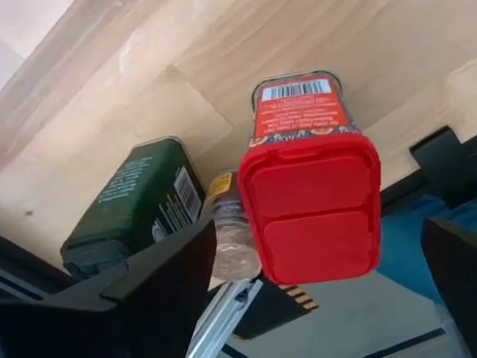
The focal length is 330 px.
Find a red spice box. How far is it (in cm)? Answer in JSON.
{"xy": [310, 208], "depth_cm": 11.7}
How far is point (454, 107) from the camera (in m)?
0.183
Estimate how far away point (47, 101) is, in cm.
17.7
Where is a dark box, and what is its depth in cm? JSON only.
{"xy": [132, 205], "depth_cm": 14.0}
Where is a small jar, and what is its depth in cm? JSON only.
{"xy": [226, 240], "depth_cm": 15.5}
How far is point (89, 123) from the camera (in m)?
0.185
